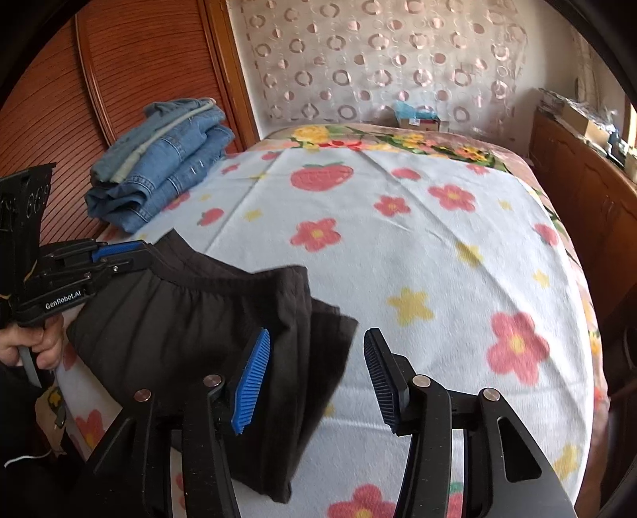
Estimate the camera's range to pixel (x=467, y=409). I need it in cm. Roughly is fine. Format: JSON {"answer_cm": 6}
the camera and the flowered blanket at (x=438, y=247) less than 9 cm apart? Format: JSON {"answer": false}
distance camera pixel (x=391, y=440)
I need it in cm. Roughly is fine. Format: JSON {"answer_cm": 10}
does pixel (x=286, y=253) sit closer to the lens than pixel (x=424, y=135) does
Format: JSON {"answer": true}
How far is pixel (x=192, y=140) from me, looking through this camera, in cm? Roughly is fine. Format: JSON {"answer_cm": 29}
What's the distance to pixel (x=143, y=100) from the camera position, in cm? Roughly is fine. Format: JSON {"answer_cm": 59}
How far apart, point to point, are the flowered blanket at (x=438, y=247) and pixel (x=467, y=409), in cm? Roughly is fine. Format: JSON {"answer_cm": 14}
Q: distance between pixel (x=286, y=253) and pixel (x=192, y=140), in cm? Roughly is fine. Format: JSON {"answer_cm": 25}
